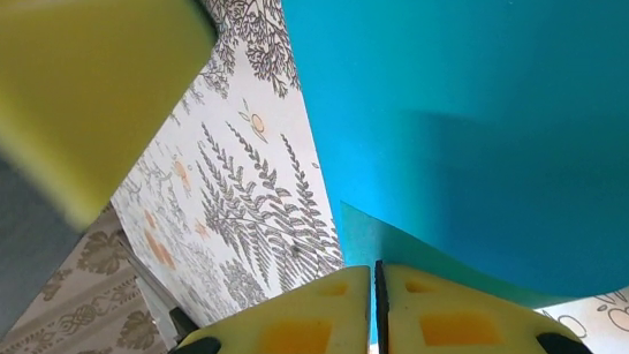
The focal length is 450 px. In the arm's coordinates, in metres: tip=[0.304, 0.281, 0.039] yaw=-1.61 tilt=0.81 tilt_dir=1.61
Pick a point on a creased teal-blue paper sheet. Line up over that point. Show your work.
Creased teal-blue paper sheet: at (507, 6)
Going straight down, the gripper lands at: (450, 224)
Gap right in the picture ≈ 0.008 m
Gap up in the picture ≈ 0.054 m
Picture right, in the arm's axes = (cos(yaw), sin(yaw)) = (cos(-1.61), sin(-1.61)) = (-0.039, -0.999)
Picture up, in the arm's axes = (-sin(yaw), cos(yaw)) = (0.999, -0.039)
Move = gap right × picture right + gap up × picture up = 0.008 × (-0.039, -0.999) + 0.054 × (0.999, -0.039) = (0.054, -0.010) m
New position = tip + move = (0.304, 0.281) + (0.054, -0.010) = (0.358, 0.271) m
Length of the move = √(0.054² + (-0.010)²) = 0.055 m
Lined up before the move (within 0.02 m)? 0.055 ≥ 0.02, so no
